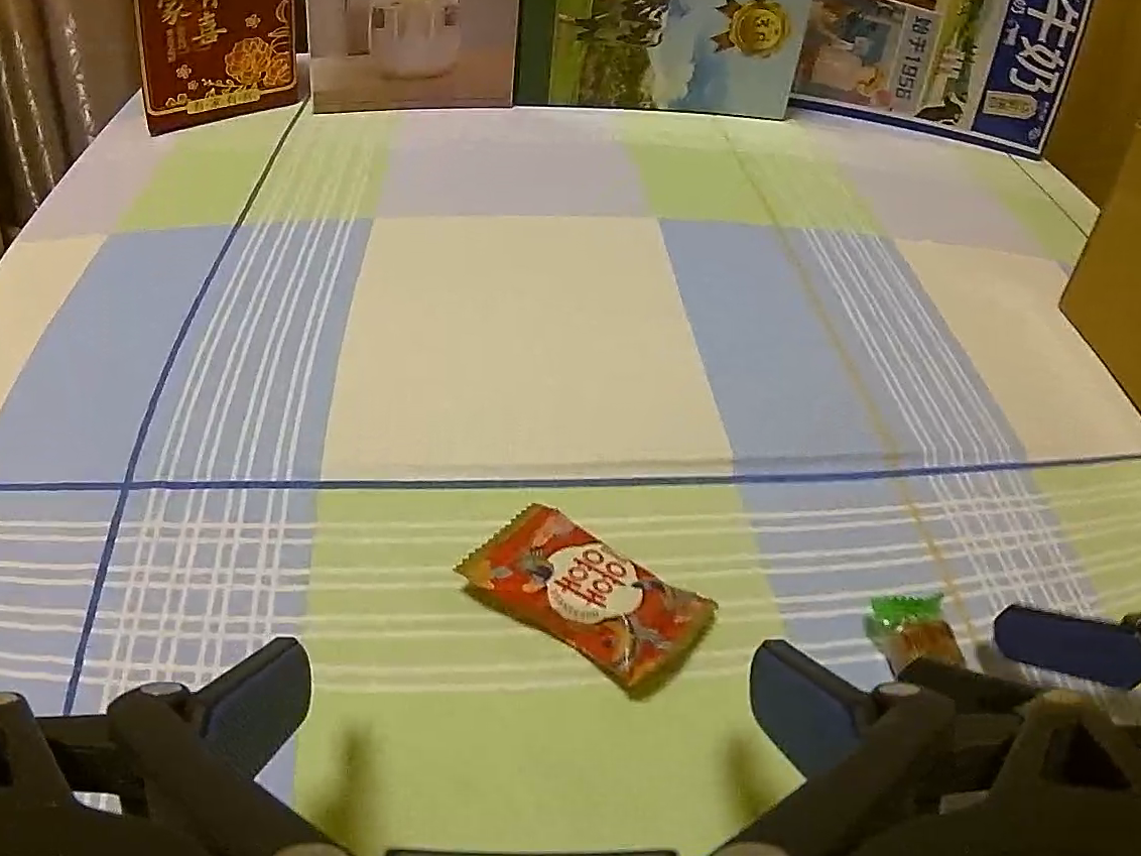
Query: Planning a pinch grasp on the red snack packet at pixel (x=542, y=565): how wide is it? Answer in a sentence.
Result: Side to side, the width of the red snack packet at pixel (x=542, y=565) is about 3.0 centimeters.
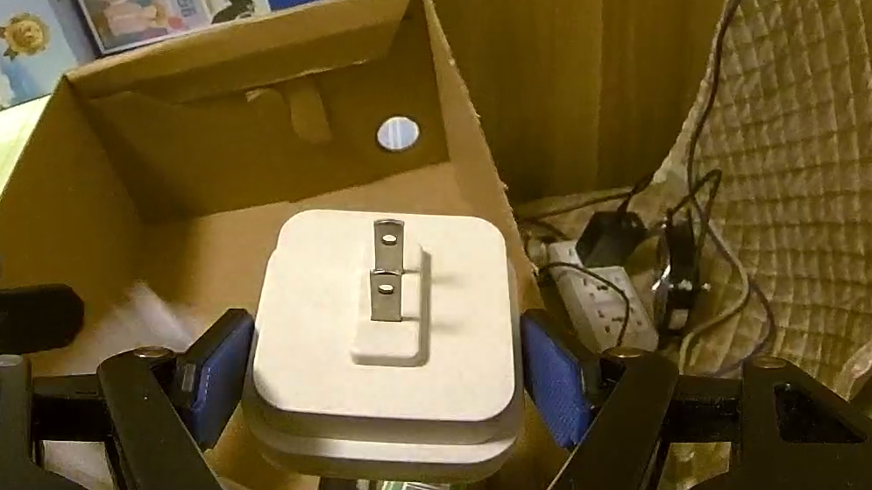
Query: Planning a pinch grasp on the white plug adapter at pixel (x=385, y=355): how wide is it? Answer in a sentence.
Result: Side to side, the width of the white plug adapter at pixel (x=385, y=355) is about 5.1 centimeters.
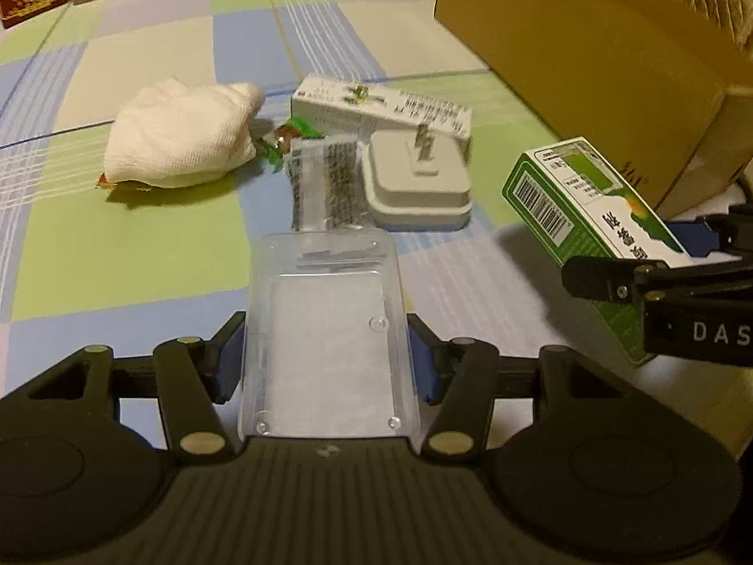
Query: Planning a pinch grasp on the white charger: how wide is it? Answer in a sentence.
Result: Side to side, the width of the white charger is about 6.1 centimeters.
